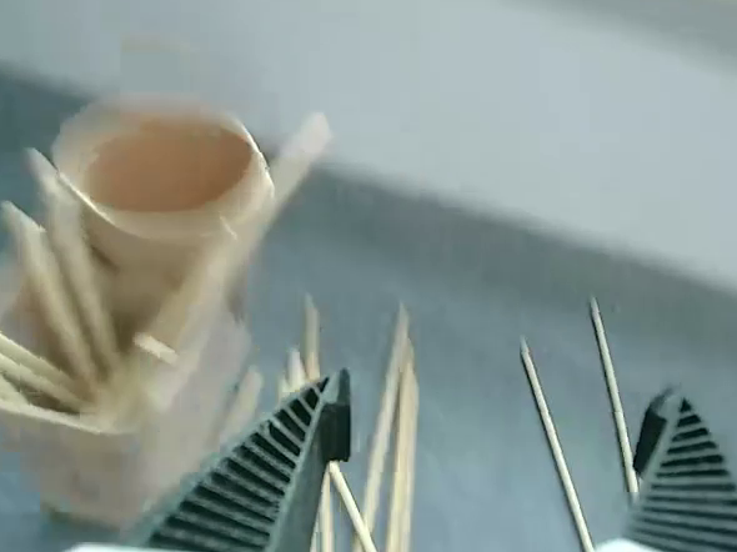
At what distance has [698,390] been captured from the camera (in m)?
0.419

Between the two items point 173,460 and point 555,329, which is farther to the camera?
point 555,329

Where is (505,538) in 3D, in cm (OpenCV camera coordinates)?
(8.0, 15.5, 33.0)

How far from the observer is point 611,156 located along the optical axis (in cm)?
47.0

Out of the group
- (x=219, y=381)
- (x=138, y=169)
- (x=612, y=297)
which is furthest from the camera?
(x=612, y=297)

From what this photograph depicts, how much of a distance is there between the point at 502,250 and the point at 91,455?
1.110 feet

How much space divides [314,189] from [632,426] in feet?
0.990

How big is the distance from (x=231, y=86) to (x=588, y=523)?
0.430 meters

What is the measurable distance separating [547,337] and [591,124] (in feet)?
0.583

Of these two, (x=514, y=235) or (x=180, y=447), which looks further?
(x=514, y=235)

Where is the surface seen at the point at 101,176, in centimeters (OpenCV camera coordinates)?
(-11.6, -4.3, 25.3)

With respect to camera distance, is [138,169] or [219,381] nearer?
[138,169]

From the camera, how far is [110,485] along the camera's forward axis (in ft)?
0.841

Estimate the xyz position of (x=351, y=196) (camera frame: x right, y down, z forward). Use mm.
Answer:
(-14, -66, 472)

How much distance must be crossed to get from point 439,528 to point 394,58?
13.22 inches

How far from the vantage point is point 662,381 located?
41.7 cm

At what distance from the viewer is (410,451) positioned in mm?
348

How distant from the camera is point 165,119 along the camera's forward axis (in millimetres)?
257

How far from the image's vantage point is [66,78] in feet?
1.621

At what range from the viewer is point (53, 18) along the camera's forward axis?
0.471m

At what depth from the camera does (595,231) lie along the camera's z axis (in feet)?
1.647

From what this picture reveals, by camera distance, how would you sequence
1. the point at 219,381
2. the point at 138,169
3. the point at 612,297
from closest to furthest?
1. the point at 138,169
2. the point at 219,381
3. the point at 612,297

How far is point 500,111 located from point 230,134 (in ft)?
0.895
